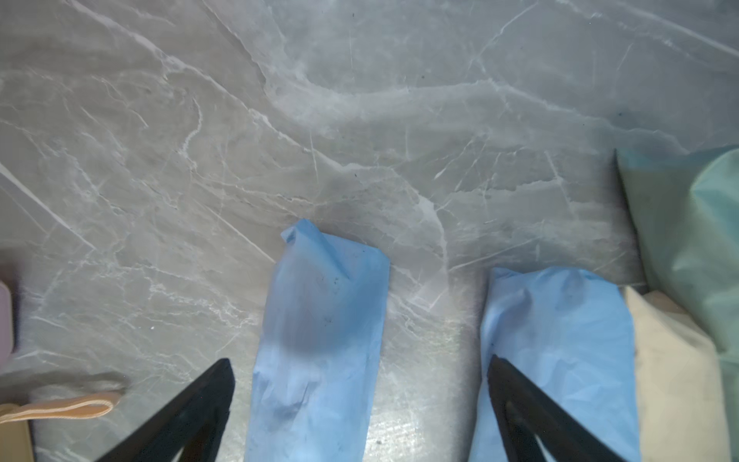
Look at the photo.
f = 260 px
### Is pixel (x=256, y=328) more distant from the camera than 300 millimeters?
No.

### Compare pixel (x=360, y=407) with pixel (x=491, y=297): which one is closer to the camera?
Pixel (x=360, y=407).

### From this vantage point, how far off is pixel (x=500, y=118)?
198 millimeters.

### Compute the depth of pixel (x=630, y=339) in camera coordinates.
129 millimeters.

